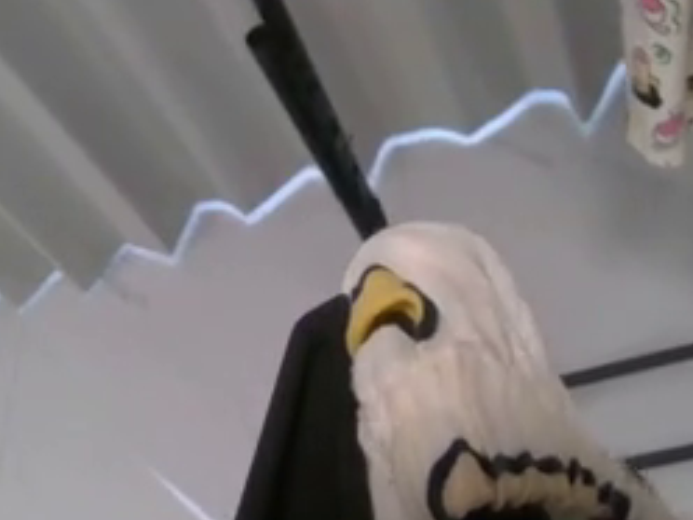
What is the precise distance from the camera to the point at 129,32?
1361 millimetres

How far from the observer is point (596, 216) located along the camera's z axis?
139.0cm

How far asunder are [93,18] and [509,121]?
683 millimetres

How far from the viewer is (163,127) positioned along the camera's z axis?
1502 millimetres

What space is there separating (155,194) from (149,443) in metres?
0.440

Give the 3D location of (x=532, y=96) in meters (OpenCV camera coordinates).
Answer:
(0.302, -0.263, 1.539)

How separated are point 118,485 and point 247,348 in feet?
0.984

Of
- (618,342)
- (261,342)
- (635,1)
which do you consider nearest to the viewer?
(635,1)

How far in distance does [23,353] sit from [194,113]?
1.823 feet

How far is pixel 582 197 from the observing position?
4.651 ft

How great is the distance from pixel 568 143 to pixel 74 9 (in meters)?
0.784

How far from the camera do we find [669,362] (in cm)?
120.9

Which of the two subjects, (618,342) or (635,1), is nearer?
(635,1)

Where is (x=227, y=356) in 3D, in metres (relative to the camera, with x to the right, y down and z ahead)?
(-0.195, 0.160, 1.471)

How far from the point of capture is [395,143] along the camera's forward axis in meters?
1.589

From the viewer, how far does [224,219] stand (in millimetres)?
1643

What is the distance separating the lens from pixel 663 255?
1.314 meters

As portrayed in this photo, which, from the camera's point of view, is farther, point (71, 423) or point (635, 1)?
point (71, 423)

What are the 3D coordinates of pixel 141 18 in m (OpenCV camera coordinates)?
(-0.301, -0.351, 1.344)

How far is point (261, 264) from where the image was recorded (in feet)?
5.119

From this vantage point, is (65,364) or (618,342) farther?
(65,364)

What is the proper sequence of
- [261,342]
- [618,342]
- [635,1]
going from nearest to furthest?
[635,1] → [618,342] → [261,342]

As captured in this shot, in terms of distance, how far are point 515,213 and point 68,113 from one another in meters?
0.720
